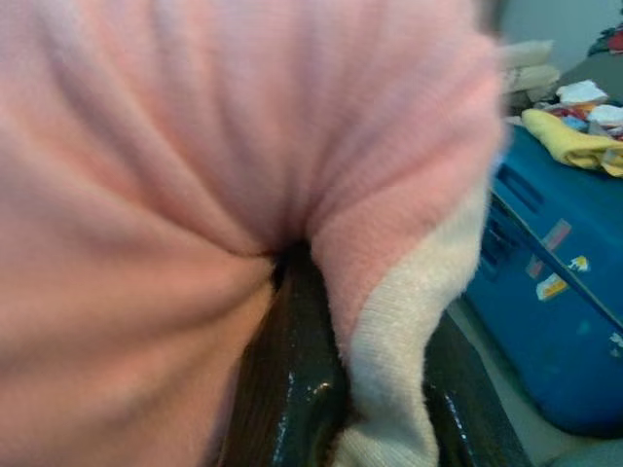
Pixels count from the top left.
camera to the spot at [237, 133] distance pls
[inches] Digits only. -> 3
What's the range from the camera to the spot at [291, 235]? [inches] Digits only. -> 3
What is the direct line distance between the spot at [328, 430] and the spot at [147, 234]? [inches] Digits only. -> 2
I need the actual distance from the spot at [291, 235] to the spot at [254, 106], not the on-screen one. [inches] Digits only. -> 1
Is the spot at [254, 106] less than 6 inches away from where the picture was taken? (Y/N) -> Y
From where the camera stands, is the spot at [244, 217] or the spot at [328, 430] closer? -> spot at [328, 430]
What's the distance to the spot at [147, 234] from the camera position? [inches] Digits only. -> 3
